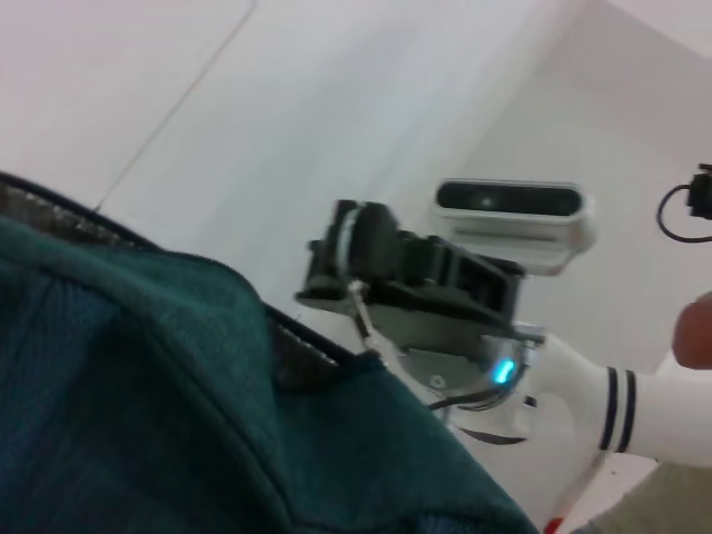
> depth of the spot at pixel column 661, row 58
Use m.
1.60 metres
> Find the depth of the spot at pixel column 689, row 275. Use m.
1.55 metres
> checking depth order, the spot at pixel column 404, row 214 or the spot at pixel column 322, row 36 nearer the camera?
The spot at pixel column 322, row 36
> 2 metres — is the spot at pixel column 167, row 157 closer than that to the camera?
Yes
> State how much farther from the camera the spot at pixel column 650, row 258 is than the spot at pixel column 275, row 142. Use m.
0.77 metres
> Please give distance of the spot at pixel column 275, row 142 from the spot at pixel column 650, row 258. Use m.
1.10 metres
